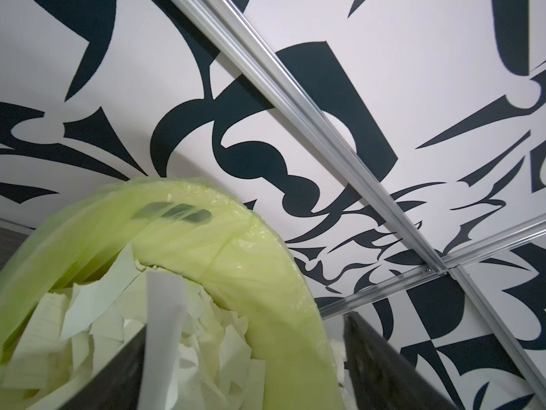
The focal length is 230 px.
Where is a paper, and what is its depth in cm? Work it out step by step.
Location: (28, 366)
Edge pixels: (21, 335), (59, 352)
Size in the image = √((59 - 21)² + (352 - 335)²) = 42 px
Actual size ≈ 2.7 cm
Depth = focal length · actual size / size in the image = 230 · 2.7 / 42 = 14.8 cm
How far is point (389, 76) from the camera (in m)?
0.276
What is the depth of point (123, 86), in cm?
24.8
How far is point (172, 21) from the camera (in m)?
0.214
